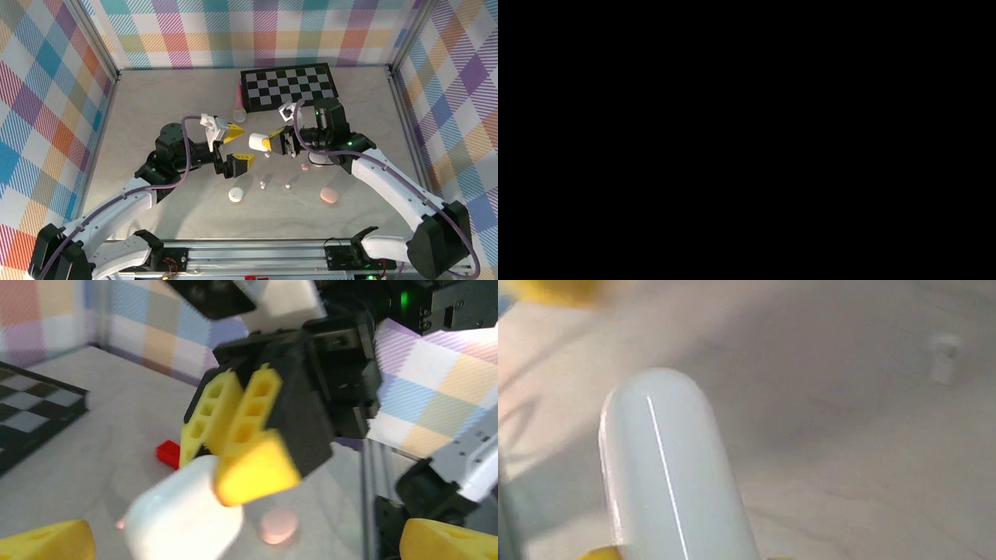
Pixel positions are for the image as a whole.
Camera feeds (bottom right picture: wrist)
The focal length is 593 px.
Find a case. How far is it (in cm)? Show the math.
Position in the image: (674, 518)
Opposite edges: (619, 552), (749, 527)
Size in the image = √((749 - 619)² + (552 - 527)²) = 132 px
Physical size ≈ 2.0 cm
Distance = focal length · physical size / size in the image = 593 · 2.0 / 132 = 9.0 cm
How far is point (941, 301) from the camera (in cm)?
38.2
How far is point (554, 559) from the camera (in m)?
0.443
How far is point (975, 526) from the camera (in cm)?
30.0
